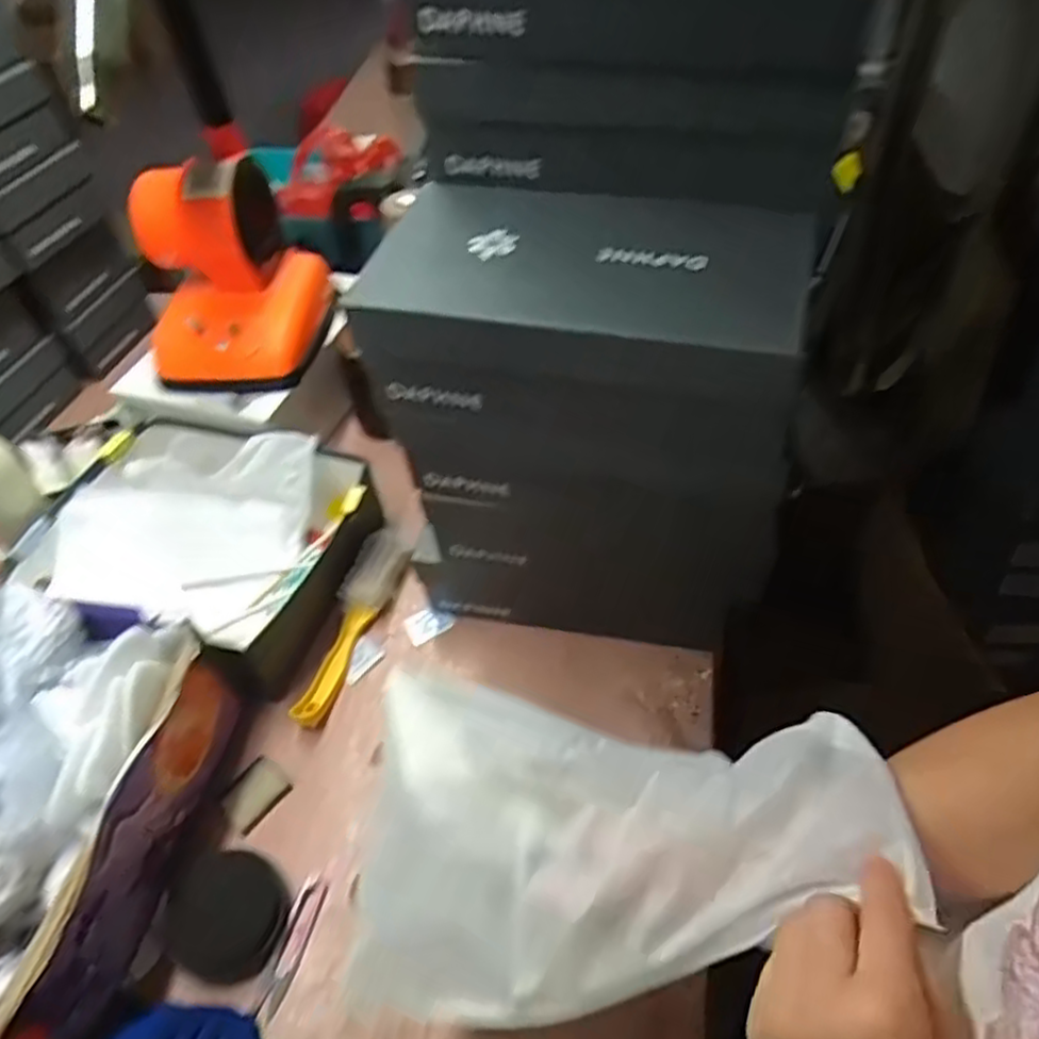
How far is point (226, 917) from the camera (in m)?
0.597
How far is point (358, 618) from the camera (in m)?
0.760
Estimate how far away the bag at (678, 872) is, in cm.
43.4
